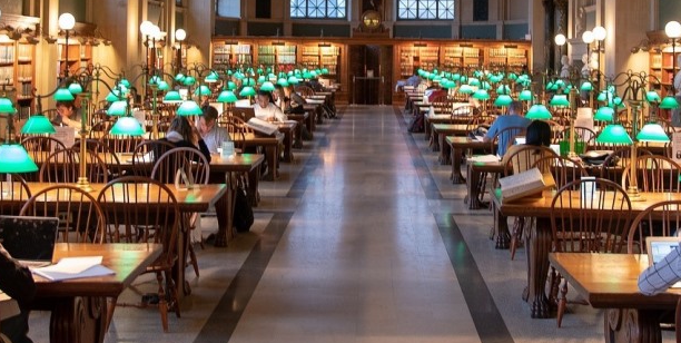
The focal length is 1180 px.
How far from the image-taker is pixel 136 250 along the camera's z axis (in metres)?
5.61

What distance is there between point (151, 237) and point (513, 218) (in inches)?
157

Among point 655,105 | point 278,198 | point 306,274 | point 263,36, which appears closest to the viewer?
point 306,274

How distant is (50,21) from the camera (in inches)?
750

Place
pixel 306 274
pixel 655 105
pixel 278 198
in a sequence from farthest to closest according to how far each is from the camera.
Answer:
pixel 655 105 → pixel 278 198 → pixel 306 274

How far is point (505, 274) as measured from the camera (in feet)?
28.1

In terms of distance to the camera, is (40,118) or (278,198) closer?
(40,118)

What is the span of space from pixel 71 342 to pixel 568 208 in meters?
3.17

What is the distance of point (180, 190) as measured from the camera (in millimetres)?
7931

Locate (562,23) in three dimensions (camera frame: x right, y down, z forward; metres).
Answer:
(5.75, -3.82, 30.49)

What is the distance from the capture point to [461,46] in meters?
37.8

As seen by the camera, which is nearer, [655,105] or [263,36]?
[655,105]

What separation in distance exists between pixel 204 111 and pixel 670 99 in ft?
17.3

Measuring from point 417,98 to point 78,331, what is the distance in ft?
78.6

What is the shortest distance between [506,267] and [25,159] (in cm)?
449

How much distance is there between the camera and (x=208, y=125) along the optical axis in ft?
35.7

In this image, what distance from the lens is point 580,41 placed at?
2656 cm

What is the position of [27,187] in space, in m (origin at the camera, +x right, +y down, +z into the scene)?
(-1.85, 0.10, 7.02)

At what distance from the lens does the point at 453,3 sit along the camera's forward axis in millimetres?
40072

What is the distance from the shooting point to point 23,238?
5.22m

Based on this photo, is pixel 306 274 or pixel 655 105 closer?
pixel 306 274

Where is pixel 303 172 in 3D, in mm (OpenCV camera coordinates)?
(-506, 8, 16041)

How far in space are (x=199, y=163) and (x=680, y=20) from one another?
1308cm
